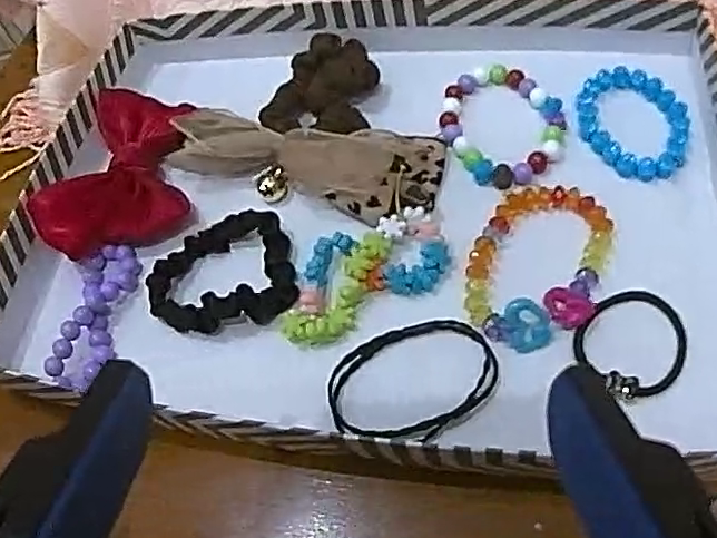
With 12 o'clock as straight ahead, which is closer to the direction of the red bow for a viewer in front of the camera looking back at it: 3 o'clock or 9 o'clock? 3 o'clock.
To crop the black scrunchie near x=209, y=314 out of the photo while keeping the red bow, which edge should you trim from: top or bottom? Bottom.
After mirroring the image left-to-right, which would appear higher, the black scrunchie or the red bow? The red bow.
